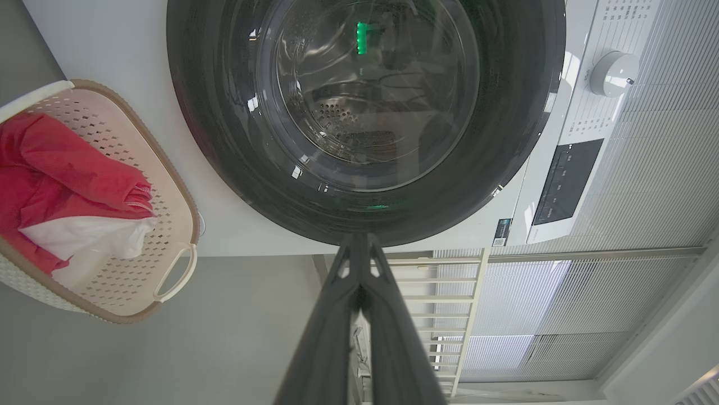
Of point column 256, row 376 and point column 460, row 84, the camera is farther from point column 256, row 376.
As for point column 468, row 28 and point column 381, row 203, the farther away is point column 381, row 203.
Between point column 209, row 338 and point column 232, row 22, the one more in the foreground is point column 232, row 22.
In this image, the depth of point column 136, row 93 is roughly 37.3 cm.
